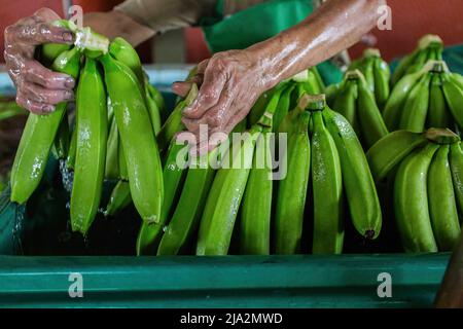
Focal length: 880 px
Does the green banana at pixel 90,147 measure wider than 8 centimetres across?
A) Yes B) No
B
How long does the green banana at pixel 90,147 measure from end to end?
A) 30.2 centimetres B) 20.0 centimetres C) 8.7 centimetres D) 13.2 centimetres
B
how far away is the green banana at pixel 90,147 from the camera in this shot
A) 102.0 centimetres B) 46.8 centimetres C) 222.3 centimetres
A
